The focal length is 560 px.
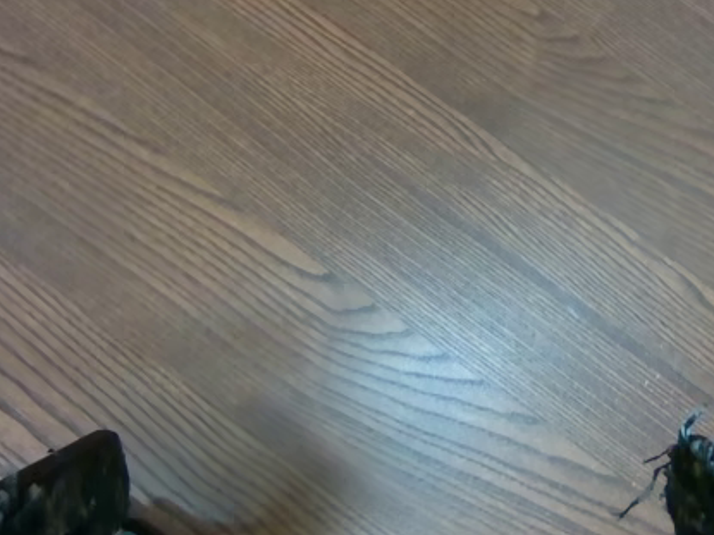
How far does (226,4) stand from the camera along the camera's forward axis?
439 mm

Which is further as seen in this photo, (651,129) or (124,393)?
(651,129)

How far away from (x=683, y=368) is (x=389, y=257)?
9.38 inches

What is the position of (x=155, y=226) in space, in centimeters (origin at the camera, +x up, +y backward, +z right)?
(2.9, -40.4, -14.0)

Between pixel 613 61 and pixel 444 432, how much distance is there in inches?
13.05

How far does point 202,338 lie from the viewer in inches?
15.43

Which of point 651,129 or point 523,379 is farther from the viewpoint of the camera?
point 651,129

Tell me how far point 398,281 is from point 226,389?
140mm

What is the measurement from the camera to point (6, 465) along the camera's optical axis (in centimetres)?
37.2

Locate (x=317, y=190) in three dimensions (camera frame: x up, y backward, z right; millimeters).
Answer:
(57, -415, -28)

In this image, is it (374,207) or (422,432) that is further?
(374,207)

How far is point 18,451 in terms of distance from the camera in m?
0.374

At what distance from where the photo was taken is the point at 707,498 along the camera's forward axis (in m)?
0.078

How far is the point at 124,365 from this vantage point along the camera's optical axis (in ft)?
1.268

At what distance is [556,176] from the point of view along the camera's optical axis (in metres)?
0.427

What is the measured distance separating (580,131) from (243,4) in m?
0.284

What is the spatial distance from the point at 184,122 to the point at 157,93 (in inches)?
1.21

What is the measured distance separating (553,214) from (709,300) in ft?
0.461

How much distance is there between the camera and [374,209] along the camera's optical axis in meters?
0.414

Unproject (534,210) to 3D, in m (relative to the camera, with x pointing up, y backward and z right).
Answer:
(0.044, -0.420, 0.136)

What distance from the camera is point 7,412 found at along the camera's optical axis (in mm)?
378
